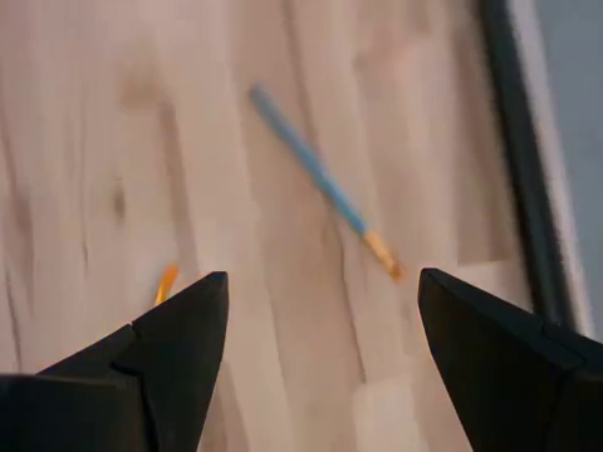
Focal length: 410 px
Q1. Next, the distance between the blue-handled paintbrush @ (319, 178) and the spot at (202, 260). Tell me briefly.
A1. Roughly 10.1 cm.

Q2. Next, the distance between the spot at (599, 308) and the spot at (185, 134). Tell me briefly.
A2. Roughly 34.4 cm.

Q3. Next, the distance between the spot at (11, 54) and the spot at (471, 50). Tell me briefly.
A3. Roughly 33.4 cm.

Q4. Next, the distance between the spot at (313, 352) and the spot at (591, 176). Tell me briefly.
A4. Roughly 26.6 cm.

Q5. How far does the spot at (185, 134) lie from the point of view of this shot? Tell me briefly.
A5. Close to 29.0 cm.

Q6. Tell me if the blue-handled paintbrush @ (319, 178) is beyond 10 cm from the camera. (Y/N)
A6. Y.

